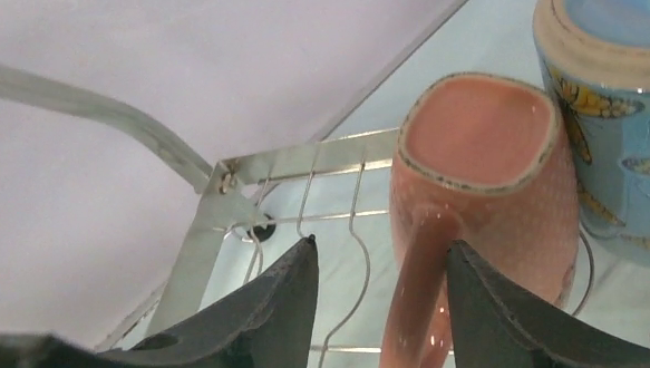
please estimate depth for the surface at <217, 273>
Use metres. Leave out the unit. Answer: 0.351
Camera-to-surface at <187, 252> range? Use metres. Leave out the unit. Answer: 0.318
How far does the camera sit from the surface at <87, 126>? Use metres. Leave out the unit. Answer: 0.400
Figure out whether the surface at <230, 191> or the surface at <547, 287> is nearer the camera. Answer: surface at <547, 287>
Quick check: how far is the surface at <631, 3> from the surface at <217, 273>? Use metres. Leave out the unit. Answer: 0.297
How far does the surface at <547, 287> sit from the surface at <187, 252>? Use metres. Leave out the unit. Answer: 0.227
